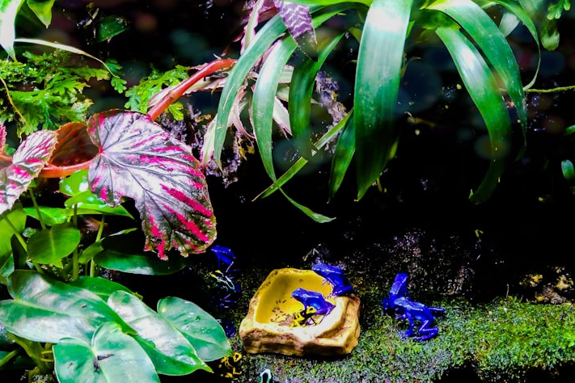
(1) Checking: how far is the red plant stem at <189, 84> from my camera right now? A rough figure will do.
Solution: In this image, the depth of the red plant stem at <189, 84> is roughly 20 inches.
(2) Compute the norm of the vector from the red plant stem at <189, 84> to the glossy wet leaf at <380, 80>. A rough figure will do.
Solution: Measured point to point, the red plant stem at <189, 84> and the glossy wet leaf at <380, 80> are 7 inches apart.
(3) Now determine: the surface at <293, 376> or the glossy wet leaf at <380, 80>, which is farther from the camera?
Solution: Of the surface at <293, 376> and the glossy wet leaf at <380, 80>, the one sitting further away is the surface at <293, 376>.
